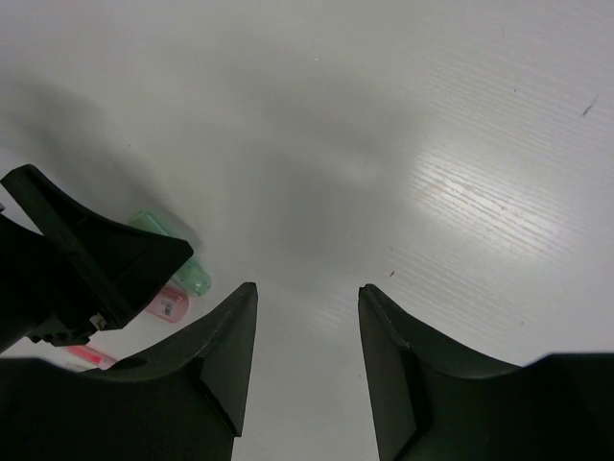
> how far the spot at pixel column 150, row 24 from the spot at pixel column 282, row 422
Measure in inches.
13.3 inches or so.
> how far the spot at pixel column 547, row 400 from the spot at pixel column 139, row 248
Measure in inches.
9.9 inches or so.
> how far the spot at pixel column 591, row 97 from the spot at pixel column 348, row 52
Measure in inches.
6.2 inches or so.
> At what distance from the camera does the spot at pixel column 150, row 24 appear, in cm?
Depth: 27.9 centimetres.
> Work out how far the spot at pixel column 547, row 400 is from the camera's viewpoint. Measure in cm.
Close to 3.7 centimetres.
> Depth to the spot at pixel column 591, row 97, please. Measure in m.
That's 0.235 metres.
